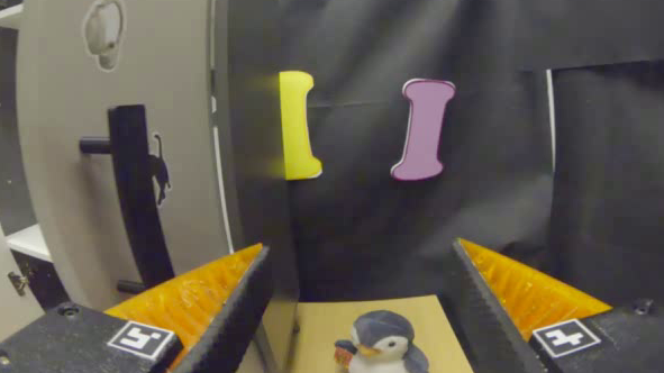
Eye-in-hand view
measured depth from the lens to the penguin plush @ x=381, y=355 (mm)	523
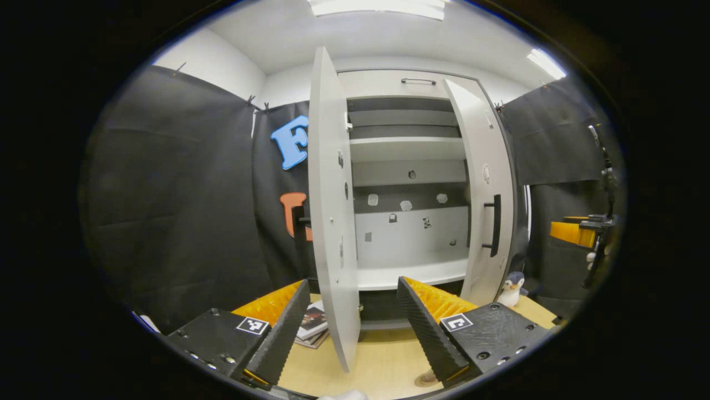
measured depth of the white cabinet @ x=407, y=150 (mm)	526
